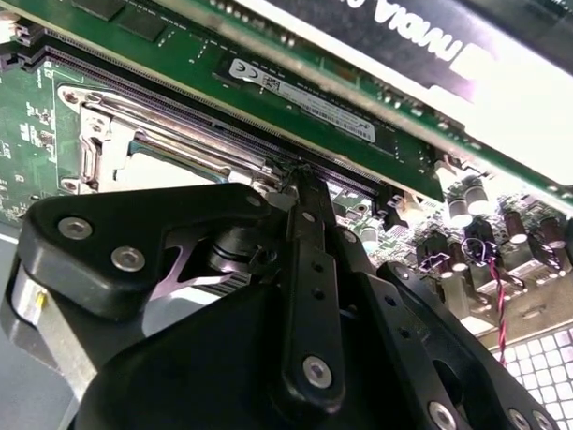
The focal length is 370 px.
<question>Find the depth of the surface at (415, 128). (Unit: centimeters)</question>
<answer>About 4.9cm</answer>
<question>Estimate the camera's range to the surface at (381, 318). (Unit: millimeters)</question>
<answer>About 85mm</answer>
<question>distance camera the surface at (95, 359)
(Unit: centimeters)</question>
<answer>About 6.3cm</answer>
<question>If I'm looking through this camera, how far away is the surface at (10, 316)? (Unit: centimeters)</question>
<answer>About 7.9cm</answer>
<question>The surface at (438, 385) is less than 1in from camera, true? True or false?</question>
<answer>False</answer>
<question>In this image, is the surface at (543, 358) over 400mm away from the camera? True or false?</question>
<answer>False</answer>
